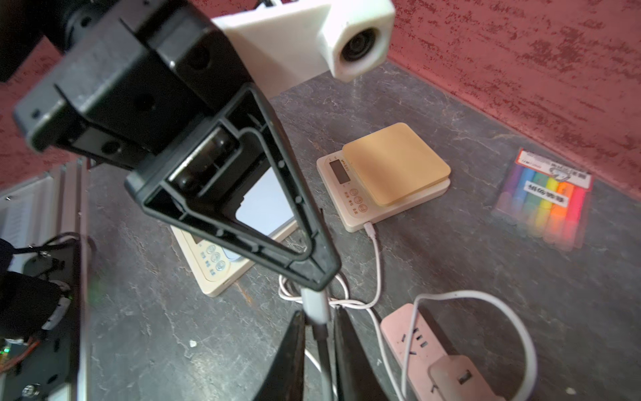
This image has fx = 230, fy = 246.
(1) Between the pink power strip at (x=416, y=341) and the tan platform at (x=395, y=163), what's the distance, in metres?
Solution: That's roughly 0.221 m.
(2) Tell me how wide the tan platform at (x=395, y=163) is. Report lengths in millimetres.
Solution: Looks like 127 mm.
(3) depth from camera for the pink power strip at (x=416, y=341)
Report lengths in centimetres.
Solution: Around 22.9 cm.
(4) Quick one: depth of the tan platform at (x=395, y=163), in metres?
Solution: It's about 0.347 m away.
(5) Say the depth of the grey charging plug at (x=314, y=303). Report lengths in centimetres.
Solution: Around 9.1 cm.
